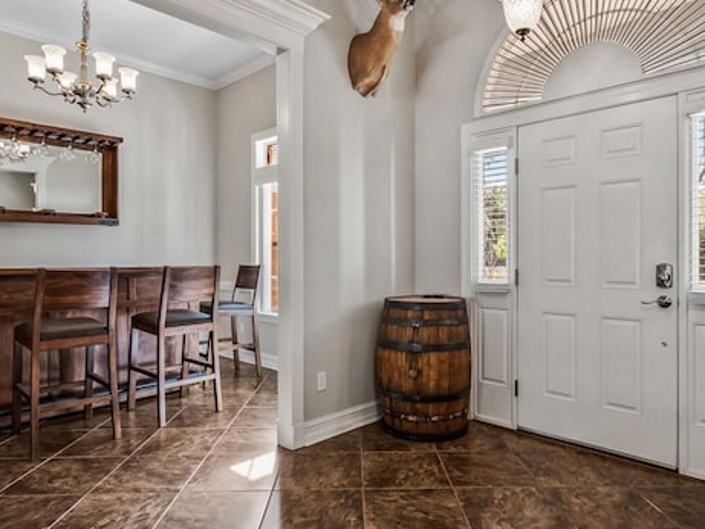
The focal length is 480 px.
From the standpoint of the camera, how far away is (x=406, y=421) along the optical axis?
2.85 metres

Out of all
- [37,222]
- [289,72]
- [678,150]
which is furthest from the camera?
[37,222]

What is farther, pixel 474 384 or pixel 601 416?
pixel 474 384

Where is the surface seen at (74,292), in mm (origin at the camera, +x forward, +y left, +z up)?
(3268, 1748, -174)

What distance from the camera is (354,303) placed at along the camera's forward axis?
3.12 metres

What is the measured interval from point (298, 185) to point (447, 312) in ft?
3.77

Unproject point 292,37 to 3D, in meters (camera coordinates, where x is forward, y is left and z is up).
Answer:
(2.75, 0.33, 1.31)

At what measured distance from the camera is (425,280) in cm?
340

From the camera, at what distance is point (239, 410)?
354 cm

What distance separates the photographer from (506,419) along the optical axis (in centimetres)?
298

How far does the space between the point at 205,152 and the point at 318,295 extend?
3319 millimetres

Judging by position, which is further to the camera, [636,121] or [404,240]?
[404,240]

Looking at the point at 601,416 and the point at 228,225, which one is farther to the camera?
the point at 228,225

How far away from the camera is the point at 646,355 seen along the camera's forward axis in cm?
236

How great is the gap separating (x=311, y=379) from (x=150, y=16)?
325 cm

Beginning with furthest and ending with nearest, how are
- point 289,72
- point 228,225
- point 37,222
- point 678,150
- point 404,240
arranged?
point 228,225, point 37,222, point 404,240, point 289,72, point 678,150

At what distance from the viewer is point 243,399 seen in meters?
3.79

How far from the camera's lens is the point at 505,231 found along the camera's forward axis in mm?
2967

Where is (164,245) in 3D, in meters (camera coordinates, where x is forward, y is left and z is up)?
(5.25, 1.94, 0.21)

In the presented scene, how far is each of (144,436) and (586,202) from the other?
2982 millimetres

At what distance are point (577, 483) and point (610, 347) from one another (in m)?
0.74

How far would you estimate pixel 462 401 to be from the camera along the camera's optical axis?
286cm

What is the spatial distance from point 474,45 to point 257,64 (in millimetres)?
2645
